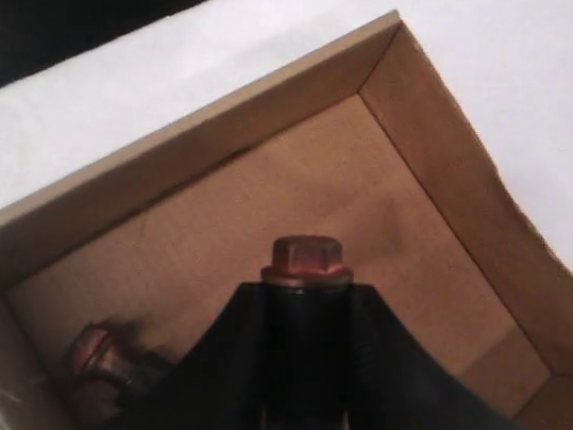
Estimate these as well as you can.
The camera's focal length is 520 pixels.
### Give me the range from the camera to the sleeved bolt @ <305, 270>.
Approx. 10.6 cm.

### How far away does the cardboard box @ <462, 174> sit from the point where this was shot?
Approx. 18.3 cm.

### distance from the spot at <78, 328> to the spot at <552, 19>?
Approx. 24.3 cm.

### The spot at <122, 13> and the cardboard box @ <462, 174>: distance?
Approx. 14.2 cm.

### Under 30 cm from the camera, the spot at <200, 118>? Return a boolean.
True

